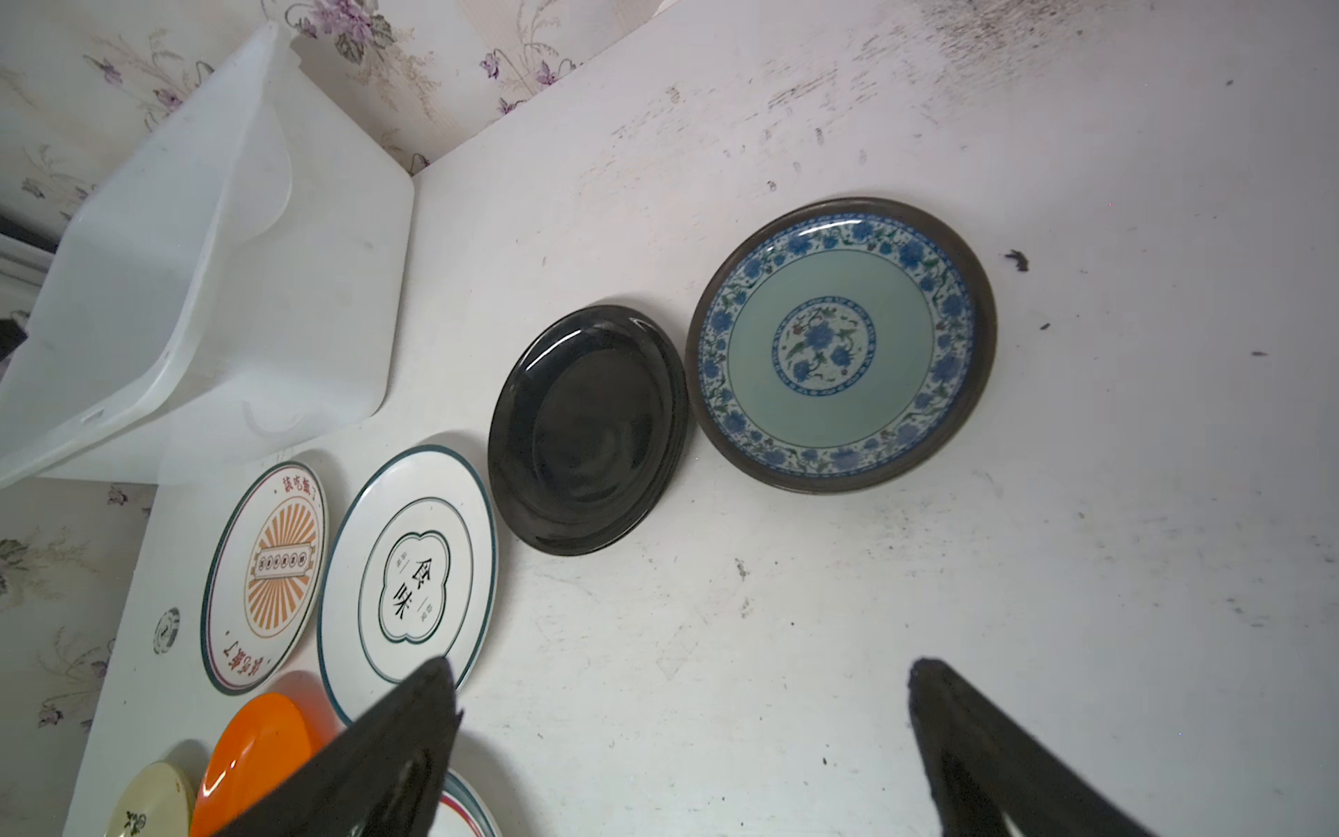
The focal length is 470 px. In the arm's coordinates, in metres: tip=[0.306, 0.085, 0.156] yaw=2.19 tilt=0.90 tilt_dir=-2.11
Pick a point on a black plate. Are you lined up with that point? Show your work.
Black plate: at (588, 431)
Where the gripper would land if lowered straight down: (814, 627)
Error right in the image ≈ -0.131 m
Error up in the image ≈ 0.107 m
Image right, in the arm's axes = (cos(yaw), sin(yaw)) = (cos(2.19), sin(2.19)) = (-0.580, 0.814)
Image up, in the arm's axes = (-sin(yaw), cos(yaw)) = (-0.814, -0.580)
Move = error right × image right + error up × image up = -0.131 × (-0.580, 0.814) + 0.107 × (-0.814, -0.580) = (-0.011, -0.169) m
Goal = tip + move = (0.306, 0.085) + (-0.011, -0.169) = (0.295, -0.084) m
Length of the move = √((-0.011)² + (-0.169)²) = 0.169 m
Lined up (within 0.02 m)? 0.169 ≥ 0.02, so no
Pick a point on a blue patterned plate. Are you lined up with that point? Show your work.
Blue patterned plate: at (844, 321)
Where the gripper would land if lowered straight down: (814, 627)
Error right in the image ≈ 0.031 m
Error up in the image ≈ 0.143 m
Image right, in the arm's axes = (cos(yaw), sin(yaw)) = (cos(2.19), sin(2.19)) = (-0.580, 0.814)
Image up, in the arm's axes = (-sin(yaw), cos(yaw)) = (-0.814, -0.580)
Move = error right × image right + error up × image up = 0.031 × (-0.580, 0.814) + 0.143 × (-0.814, -0.580) = (-0.134, -0.058) m
Goal = tip + move = (0.306, 0.085) + (-0.134, -0.058) = (0.172, 0.027) m
Length of the move = √((-0.134)² + (-0.058)²) = 0.146 m
Lined up (within 0.02 m)? 0.146 ≥ 0.02, so no
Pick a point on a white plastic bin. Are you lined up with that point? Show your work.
White plastic bin: at (211, 329)
Where the gripper would land if lowered straight down: (814, 627)
Error right in the image ≈ -0.329 m
Error up in the image ≈ 0.162 m
Image right, in the arm's axes = (cos(yaw), sin(yaw)) = (cos(2.19), sin(2.19)) = (-0.580, 0.814)
Image up, in the arm's axes = (-sin(yaw), cos(yaw)) = (-0.814, -0.580)
Move = error right × image right + error up × image up = -0.329 × (-0.580, 0.814) + 0.162 × (-0.814, -0.580) = (0.059, -0.362) m
Goal = tip + move = (0.306, 0.085) + (0.059, -0.362) = (0.365, -0.277) m
Length of the move = √(0.059² + (-0.362)²) = 0.367 m
Lined up (within 0.02 m)? 0.367 ≥ 0.02, so no
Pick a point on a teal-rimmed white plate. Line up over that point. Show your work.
Teal-rimmed white plate: at (411, 577)
Where the gripper would land if lowered straight down: (814, 627)
Error right in the image ≈ -0.279 m
Error up in the image ≈ 0.025 m
Image right, in the arm's axes = (cos(yaw), sin(yaw)) = (cos(2.19), sin(2.19)) = (-0.580, 0.814)
Image up, in the arm's axes = (-sin(yaw), cos(yaw)) = (-0.814, -0.580)
Move = error right × image right + error up × image up = -0.279 × (-0.580, 0.814) + 0.025 × (-0.814, -0.580) = (0.141, -0.242) m
Goal = tip + move = (0.306, 0.085) + (0.141, -0.242) = (0.447, -0.157) m
Length of the move = √(0.141² + (-0.242)²) = 0.280 m
Lined up to begin with (within 0.02 m)? 0.280 ≥ 0.02, so no
